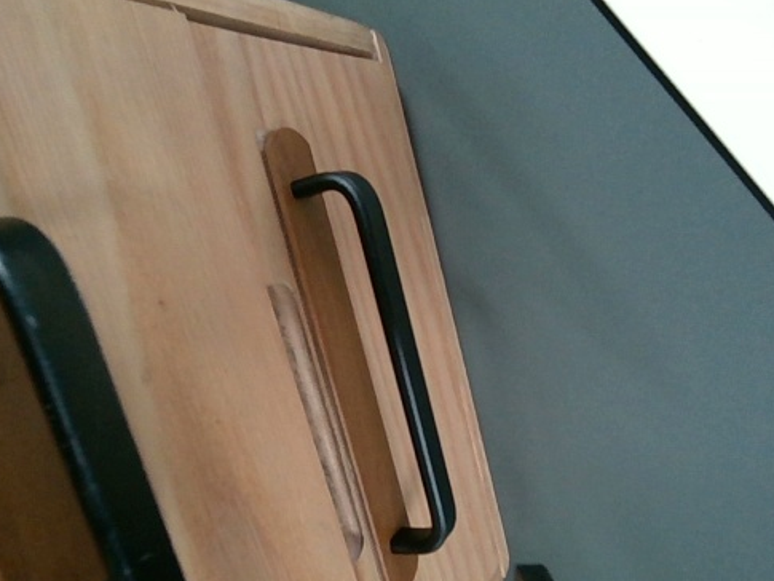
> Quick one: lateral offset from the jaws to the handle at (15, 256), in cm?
Left 5.4 centimetres.
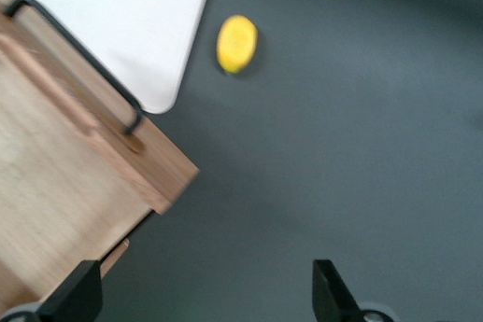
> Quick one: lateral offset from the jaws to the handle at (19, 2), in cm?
Left 17.2 centimetres.
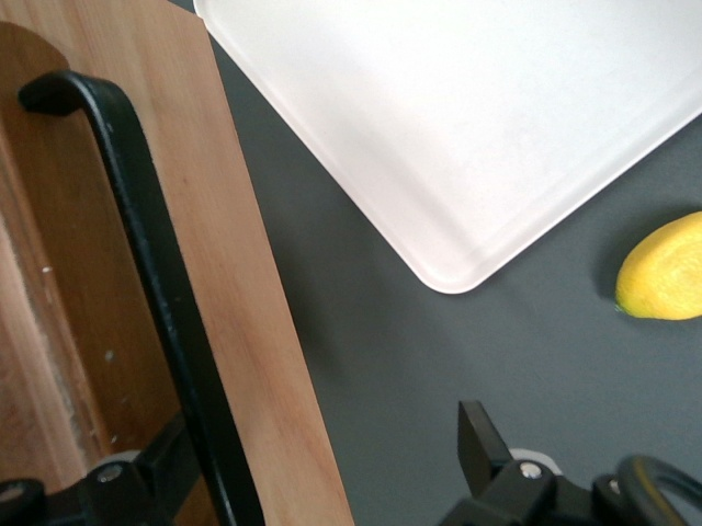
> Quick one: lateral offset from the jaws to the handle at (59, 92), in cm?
Left 7.2 centimetres.
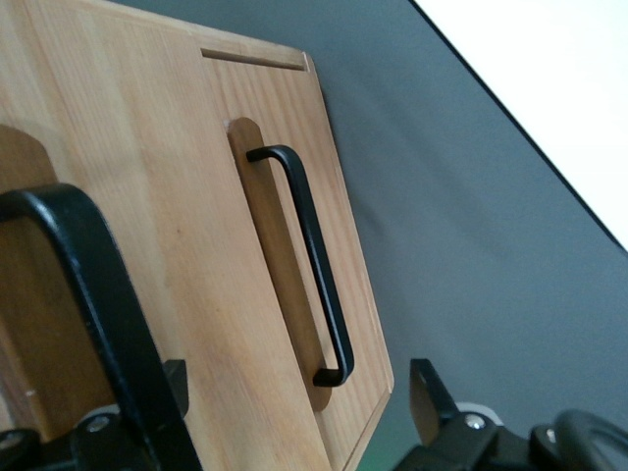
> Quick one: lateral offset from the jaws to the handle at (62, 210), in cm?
Left 5.3 centimetres.
